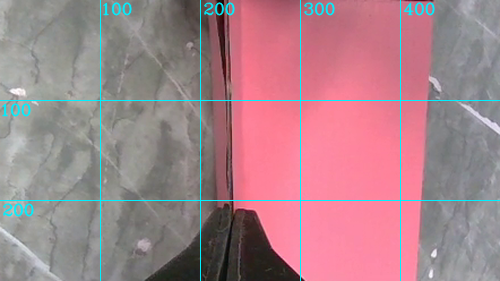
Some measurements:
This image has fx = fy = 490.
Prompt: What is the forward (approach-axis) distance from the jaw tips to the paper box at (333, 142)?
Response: About 3.4 centimetres, forward only.

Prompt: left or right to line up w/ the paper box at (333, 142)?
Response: The paper box at (333, 142)? right.

